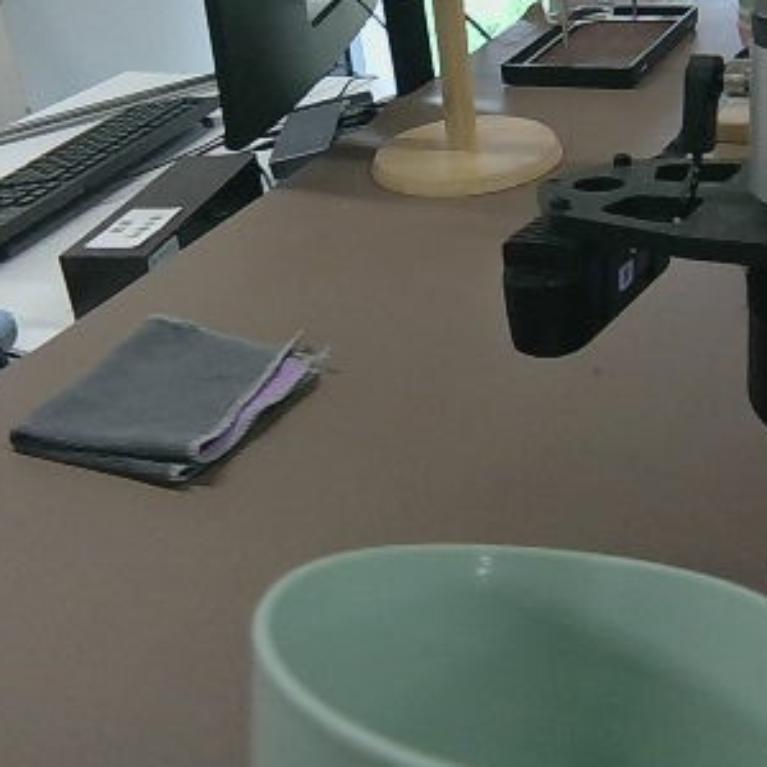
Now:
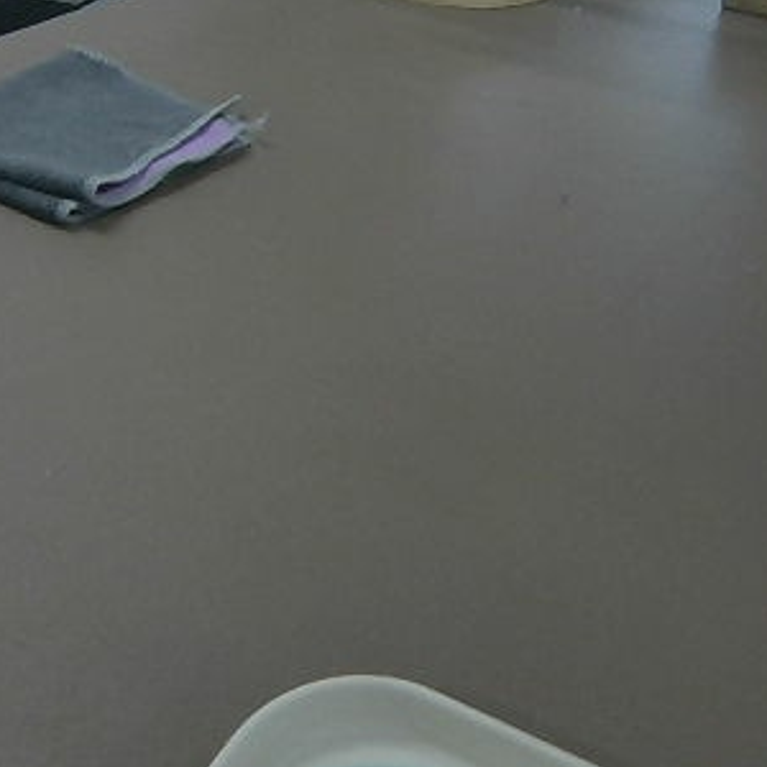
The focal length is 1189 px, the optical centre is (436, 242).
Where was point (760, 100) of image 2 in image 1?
hidden
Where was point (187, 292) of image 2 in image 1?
[291, 529]
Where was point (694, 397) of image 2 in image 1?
[736, 542]
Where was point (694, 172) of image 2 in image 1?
[710, 319]
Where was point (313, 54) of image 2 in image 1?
[358, 271]
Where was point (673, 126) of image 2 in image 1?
[686, 275]
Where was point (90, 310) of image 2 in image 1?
[214, 562]
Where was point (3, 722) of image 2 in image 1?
out of view
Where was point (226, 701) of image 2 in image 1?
out of view
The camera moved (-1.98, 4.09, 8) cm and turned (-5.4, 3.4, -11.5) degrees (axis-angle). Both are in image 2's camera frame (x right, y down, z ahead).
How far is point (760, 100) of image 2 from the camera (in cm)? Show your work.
Same point in image 1: hidden, so can't triangulate
Depth by eye ≈ 68.4 cm
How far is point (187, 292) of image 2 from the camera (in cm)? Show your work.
Same point in image 1: (291, 529)
Lens distortion: small
Without the rotation = (291, 529) rotated by (5.4, -3.4, 11.5) degrees = (179, 375)
Disparity in y = 375 − 292 = 83 px
Pixels from centre = 375 − 242 = 133 px
Depth = (focal length × move down − pixels from centre × move ahead) ÷ disparity = (1189 × 4.09 − 133 × 8) ÷ 83 = (4863.01 − 1064) ÷ 83 = 3799.01 ÷ 83 = 45.8 cm
